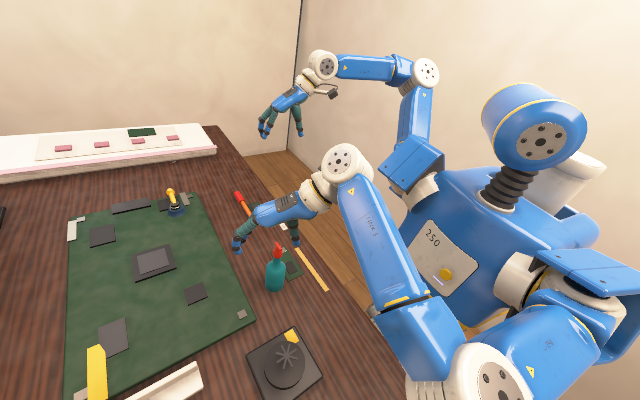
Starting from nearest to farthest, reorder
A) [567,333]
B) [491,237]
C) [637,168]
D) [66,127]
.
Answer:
[567,333]
[491,237]
[637,168]
[66,127]

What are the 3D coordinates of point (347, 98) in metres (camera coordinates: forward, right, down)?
(2.026, 0.227, -0.839)

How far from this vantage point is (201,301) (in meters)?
0.658

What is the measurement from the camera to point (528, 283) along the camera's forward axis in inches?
17.66

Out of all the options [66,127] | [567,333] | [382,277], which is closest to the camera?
[382,277]

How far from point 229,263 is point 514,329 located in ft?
2.285

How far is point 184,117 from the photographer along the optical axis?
214.3 centimetres

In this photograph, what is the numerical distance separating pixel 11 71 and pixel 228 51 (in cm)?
130.9

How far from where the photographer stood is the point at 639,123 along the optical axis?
888 millimetres

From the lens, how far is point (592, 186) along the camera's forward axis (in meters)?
1.022

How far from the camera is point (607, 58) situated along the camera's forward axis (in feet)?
2.988

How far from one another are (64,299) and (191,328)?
0.334 meters

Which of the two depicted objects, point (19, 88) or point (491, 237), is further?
point (19, 88)

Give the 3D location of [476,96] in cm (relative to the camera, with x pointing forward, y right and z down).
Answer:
(128.0, 81.7, -54.0)

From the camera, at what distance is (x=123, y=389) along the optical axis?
496 millimetres

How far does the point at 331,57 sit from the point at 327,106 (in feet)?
5.508

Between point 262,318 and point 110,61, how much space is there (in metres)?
2.061

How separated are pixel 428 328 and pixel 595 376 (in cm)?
165.2

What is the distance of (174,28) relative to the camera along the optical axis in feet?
5.776

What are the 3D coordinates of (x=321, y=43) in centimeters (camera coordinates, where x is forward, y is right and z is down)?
(211.6, 1.3, -135.1)

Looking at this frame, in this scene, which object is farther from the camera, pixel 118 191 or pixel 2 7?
pixel 2 7

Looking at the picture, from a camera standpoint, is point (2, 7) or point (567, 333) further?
point (2, 7)

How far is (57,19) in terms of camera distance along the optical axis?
1.444m
